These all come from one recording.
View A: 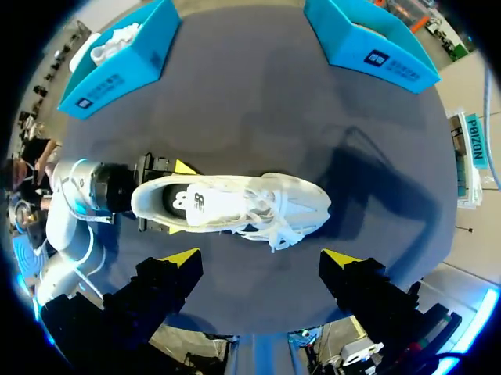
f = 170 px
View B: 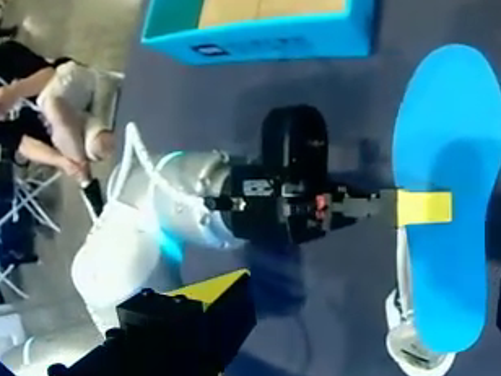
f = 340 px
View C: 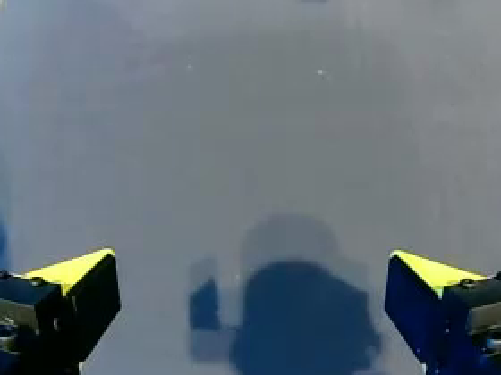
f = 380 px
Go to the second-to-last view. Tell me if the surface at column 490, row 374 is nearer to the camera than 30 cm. Nope
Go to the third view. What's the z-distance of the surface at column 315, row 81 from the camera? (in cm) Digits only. 28.9
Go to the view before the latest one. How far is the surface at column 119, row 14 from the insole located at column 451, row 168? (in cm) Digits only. 245.2
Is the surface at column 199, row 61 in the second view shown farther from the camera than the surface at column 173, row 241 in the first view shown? Yep
